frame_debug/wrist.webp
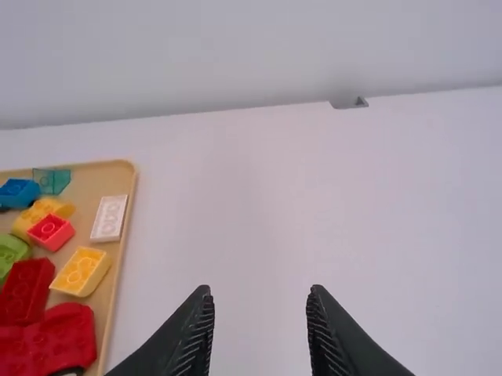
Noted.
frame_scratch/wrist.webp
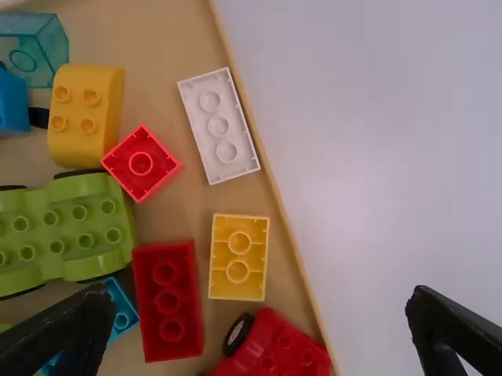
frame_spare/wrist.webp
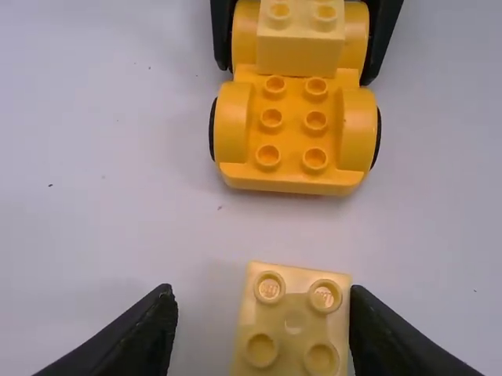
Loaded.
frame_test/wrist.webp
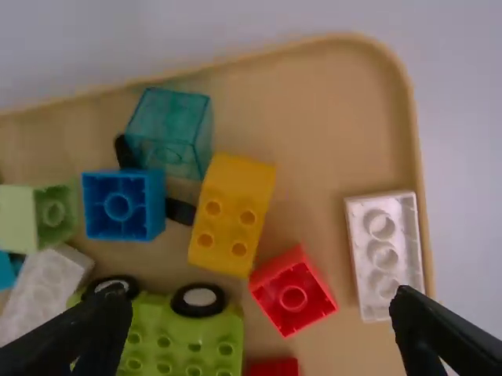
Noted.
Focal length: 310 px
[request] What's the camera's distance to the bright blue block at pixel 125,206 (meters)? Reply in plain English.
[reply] The distance from the camera to the bright blue block at pixel 125,206 is 0.146 m.
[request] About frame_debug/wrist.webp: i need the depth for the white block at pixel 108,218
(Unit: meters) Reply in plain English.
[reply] By my estimate, the white block at pixel 108,218 is 0.362 m from the camera.
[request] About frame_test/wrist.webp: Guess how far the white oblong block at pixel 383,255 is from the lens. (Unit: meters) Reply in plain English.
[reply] The range from the camera to the white oblong block at pixel 383,255 is 0.152 m.
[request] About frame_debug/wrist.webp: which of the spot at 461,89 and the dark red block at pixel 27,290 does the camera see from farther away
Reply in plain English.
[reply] Between the spot at 461,89 and the dark red block at pixel 27,290, the more distant from the lens is the spot at 461,89.
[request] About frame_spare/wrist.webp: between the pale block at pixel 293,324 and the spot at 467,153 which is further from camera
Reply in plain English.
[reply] Seen from the camera, of the pale block at pixel 293,324 and the spot at 467,153 the further one is the spot at 467,153.
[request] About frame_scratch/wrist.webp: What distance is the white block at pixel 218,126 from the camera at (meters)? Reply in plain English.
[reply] The white block at pixel 218,126 appears at a camera distance of 0.184 m.
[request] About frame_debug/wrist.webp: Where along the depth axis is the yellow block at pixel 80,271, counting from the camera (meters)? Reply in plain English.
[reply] The distance between the lens and the yellow block at pixel 80,271 is 0.298 m.
